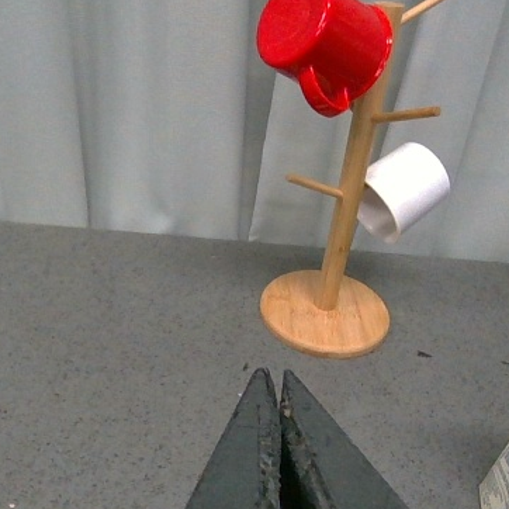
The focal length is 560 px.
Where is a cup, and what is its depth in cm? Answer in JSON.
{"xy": [407, 183], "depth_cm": 48.1}
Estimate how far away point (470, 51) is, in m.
0.544
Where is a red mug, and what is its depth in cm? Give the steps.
Position in the image: (329, 40)
Opposite edges: (287, 75), (358, 1)
Size in the image = √((358 - 287)² + (75 - 1)²) = 103 px
Real size ≈ 6.7 cm
Distance from the camera = focal length × real size / size in the image = 560 × 6.7 / 103 = 36.4 cm
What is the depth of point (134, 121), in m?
0.617
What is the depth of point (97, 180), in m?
0.666
